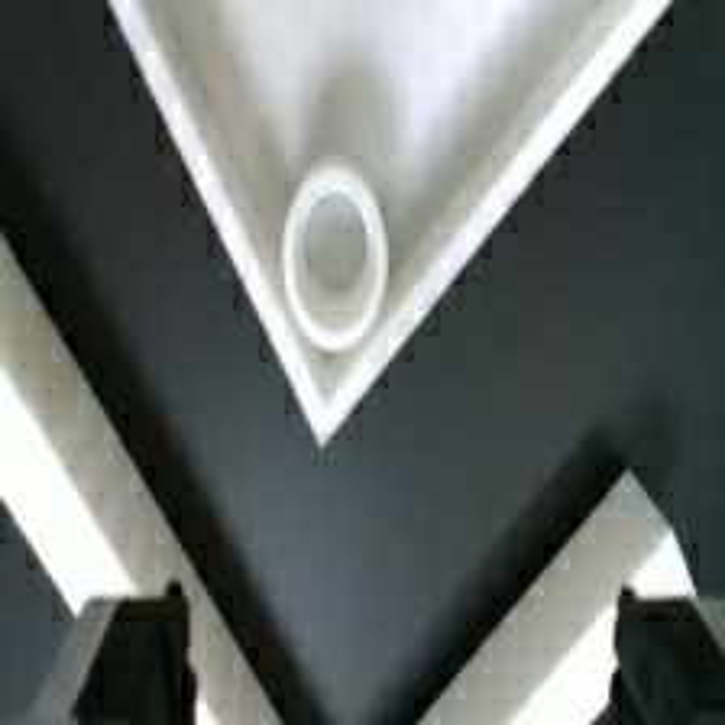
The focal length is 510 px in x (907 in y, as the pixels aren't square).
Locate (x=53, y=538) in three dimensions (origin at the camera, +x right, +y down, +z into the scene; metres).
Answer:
(-0.107, 0.035, 0.174)

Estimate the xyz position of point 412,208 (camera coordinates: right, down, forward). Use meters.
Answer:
(0.016, -0.030, 0.186)

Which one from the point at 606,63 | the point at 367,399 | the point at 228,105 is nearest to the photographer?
the point at 606,63

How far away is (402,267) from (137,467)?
11.1 centimetres

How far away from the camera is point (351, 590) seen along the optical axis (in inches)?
8.29

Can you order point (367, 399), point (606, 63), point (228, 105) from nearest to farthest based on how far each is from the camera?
point (606, 63) → point (228, 105) → point (367, 399)

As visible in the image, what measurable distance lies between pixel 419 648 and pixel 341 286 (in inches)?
3.71

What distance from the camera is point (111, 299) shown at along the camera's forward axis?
0.612 feet

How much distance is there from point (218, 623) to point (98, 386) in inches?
2.66

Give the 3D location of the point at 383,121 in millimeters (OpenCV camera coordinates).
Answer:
(6, -47, 180)

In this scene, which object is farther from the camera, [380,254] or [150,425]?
[150,425]

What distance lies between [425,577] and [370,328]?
0.240ft

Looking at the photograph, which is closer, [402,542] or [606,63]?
[606,63]

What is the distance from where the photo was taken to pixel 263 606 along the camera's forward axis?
209 mm

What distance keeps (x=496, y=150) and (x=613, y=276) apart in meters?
0.057

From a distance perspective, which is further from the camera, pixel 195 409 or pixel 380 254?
pixel 195 409

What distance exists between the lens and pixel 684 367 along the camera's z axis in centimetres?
20.2

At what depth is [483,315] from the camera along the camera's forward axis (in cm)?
19.4

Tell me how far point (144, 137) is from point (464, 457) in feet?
0.445

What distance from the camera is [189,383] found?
19.3 centimetres

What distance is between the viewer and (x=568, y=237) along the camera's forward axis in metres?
0.191

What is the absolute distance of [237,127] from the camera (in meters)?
0.178

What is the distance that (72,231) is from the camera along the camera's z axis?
0.182m
